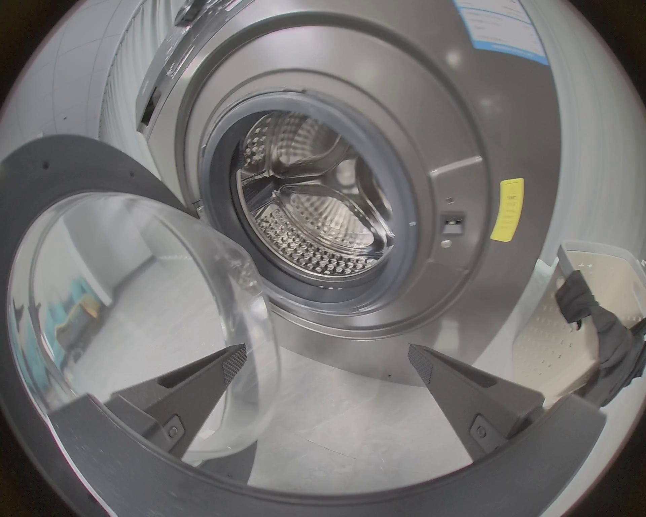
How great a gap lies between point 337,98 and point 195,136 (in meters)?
0.21

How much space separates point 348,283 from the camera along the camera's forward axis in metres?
0.30

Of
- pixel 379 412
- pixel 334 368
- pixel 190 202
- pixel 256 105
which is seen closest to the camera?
pixel 256 105

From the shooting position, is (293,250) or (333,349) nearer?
(333,349)

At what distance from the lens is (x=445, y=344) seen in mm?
217

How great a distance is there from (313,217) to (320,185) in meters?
0.11

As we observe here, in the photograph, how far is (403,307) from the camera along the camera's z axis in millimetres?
213

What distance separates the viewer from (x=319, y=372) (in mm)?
487

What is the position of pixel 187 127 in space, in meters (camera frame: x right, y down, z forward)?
(-0.196, -0.189, 0.175)

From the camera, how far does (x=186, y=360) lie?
61.9 centimetres

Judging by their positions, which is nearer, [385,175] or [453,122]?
[453,122]

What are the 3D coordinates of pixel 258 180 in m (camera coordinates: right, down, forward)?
(-0.188, -0.229, 0.470)

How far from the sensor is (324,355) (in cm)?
43.7

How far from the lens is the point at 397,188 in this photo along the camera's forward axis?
13.7 cm

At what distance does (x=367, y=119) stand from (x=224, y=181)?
236 mm

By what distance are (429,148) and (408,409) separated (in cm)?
53.5

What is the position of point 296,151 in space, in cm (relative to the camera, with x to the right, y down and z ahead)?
(-7.7, -30.6, 45.2)

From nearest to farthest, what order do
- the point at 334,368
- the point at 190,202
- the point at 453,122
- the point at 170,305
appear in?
the point at 453,122 → the point at 190,202 → the point at 334,368 → the point at 170,305

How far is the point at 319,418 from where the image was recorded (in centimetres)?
37.1

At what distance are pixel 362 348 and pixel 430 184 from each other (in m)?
0.31

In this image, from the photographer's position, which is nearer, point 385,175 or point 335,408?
point 385,175

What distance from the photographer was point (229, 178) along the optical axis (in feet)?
0.82

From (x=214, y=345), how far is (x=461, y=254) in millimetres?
917
